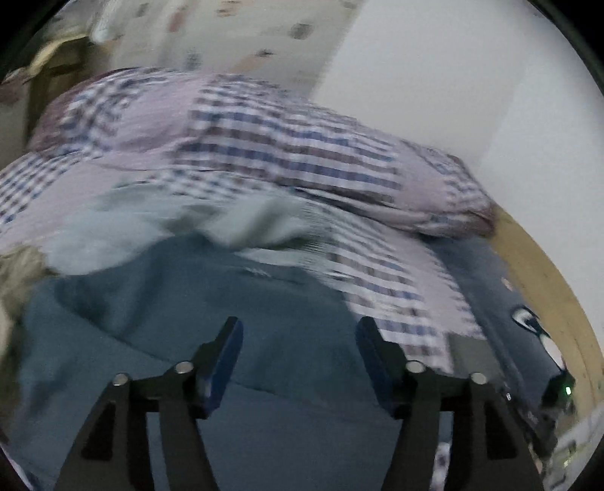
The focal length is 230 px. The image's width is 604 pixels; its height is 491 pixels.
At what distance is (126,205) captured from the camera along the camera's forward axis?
0.855ft

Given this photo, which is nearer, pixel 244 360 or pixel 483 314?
pixel 244 360

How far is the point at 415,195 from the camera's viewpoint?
0.707 m

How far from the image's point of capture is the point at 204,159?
1.759ft

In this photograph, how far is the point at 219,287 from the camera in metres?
0.238

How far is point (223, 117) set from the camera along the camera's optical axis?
1.606 ft

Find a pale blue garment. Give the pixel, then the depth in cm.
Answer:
(113, 226), 22.8 cm

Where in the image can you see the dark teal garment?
[181, 302]

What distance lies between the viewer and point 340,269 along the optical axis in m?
0.466

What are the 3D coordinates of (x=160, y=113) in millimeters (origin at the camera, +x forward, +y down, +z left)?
(432, -384, 355)

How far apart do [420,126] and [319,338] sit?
124.9 cm

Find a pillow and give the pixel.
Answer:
[422,196]

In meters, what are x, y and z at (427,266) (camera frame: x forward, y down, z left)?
(0.727, 0.017, -0.456)

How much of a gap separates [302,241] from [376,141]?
0.525 metres

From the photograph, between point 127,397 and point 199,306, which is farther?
point 199,306

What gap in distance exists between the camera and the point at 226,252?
0.868ft

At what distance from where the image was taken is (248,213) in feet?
1.167

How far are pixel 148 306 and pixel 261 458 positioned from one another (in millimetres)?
185

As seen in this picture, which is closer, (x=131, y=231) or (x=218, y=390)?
(x=218, y=390)

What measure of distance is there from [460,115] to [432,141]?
0.911ft
